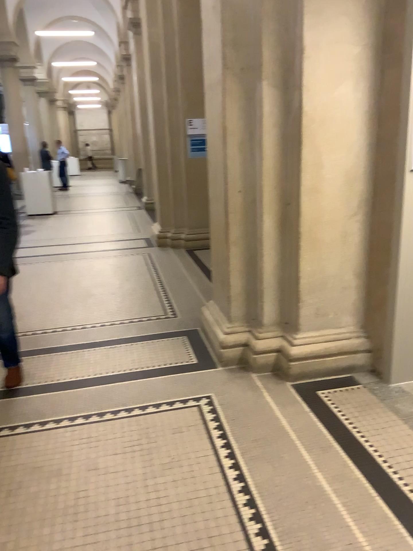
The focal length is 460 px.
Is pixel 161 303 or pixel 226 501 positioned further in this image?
pixel 161 303

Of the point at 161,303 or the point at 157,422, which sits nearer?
the point at 157,422

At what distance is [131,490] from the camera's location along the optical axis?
2059mm

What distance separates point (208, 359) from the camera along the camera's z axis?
3291 mm

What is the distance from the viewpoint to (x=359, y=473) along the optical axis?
2104 millimetres

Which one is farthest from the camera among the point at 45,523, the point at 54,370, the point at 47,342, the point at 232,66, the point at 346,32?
the point at 47,342

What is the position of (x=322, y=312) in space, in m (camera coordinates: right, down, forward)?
(0.74, 0.25, 2.96)

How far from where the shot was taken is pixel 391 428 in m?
2.42

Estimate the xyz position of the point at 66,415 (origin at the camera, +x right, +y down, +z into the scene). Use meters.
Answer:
(-0.82, 0.82, 2.66)

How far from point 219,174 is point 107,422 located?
1.64 meters

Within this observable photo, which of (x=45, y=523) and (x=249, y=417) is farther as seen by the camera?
(x=249, y=417)

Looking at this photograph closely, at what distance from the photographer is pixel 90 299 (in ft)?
15.1

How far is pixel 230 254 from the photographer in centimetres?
303

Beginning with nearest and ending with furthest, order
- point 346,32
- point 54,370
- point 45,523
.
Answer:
point 45,523
point 346,32
point 54,370

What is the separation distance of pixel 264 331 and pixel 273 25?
6.05 feet

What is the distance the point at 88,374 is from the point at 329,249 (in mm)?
1799

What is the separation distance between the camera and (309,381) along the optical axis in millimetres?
2914

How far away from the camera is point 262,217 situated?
2.87m

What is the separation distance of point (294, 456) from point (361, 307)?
116cm

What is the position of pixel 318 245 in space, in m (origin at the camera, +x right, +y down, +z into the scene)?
(0.68, -0.18, 2.82)

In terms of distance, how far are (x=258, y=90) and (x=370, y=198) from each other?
937 millimetres

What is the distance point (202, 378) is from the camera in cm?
300

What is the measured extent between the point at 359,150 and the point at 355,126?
14cm
